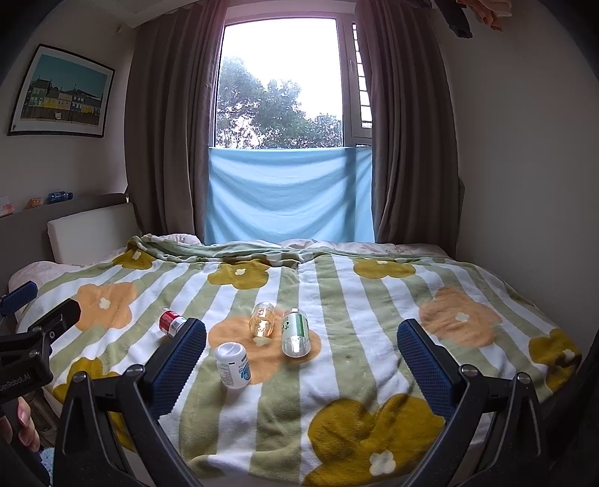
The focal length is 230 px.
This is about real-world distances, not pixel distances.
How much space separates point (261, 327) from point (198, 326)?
1.588ft

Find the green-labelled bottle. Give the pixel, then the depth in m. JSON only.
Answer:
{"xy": [295, 332], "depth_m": 0.458}

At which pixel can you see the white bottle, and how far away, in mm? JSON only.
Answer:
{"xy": [233, 365], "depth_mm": 366}

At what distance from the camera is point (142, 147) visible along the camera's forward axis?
109.0 cm

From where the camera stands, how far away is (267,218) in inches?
56.66

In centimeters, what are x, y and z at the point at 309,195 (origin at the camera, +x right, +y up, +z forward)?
(5.9, 37.8, 141.0)

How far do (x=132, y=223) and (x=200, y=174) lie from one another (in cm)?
54.2

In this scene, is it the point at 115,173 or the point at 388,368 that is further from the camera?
the point at 115,173

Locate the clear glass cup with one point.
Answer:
[262, 318]

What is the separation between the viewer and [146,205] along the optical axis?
47.29 inches

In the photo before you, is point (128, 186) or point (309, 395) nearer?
point (309, 395)

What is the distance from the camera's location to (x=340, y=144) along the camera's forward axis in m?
1.352

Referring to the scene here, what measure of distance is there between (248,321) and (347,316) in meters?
0.276

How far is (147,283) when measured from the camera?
73.4 cm

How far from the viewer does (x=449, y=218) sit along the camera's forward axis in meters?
1.208

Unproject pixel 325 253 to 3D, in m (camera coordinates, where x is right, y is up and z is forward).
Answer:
(0.109, 0.013, 1.002)

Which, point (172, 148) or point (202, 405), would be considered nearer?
point (202, 405)

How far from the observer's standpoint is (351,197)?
55.87 inches

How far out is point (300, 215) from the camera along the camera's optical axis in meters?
1.441

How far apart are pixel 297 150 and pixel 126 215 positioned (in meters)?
1.151
